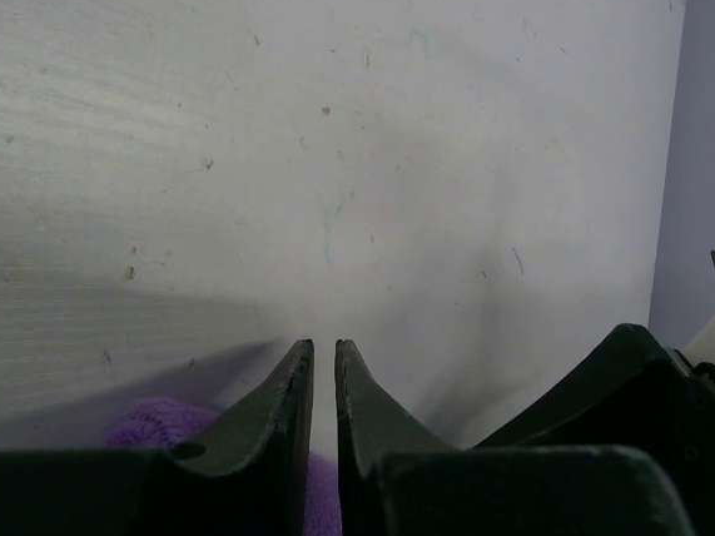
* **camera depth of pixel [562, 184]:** 34.3 centimetres.
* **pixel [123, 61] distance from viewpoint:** 11.4 centimetres.
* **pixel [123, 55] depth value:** 11.3 centimetres.
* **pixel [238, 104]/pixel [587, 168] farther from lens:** Pixel [587, 168].
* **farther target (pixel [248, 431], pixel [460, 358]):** Pixel [460, 358].
